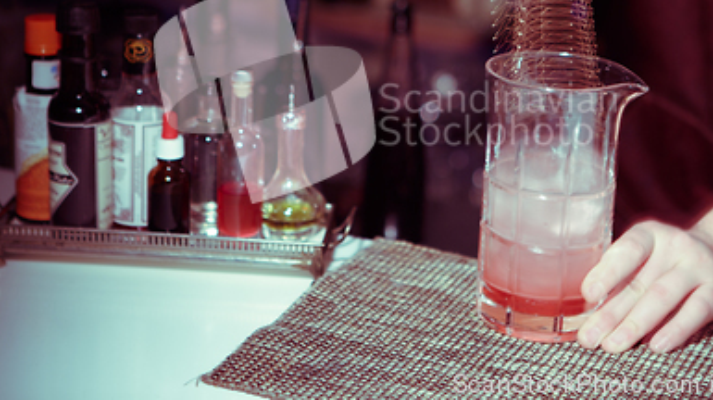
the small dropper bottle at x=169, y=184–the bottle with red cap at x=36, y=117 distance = 10 cm
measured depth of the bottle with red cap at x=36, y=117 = 90 cm
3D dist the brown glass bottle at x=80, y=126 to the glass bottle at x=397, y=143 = 27 cm
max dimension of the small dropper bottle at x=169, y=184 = 8 cm
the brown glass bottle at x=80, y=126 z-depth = 87 cm
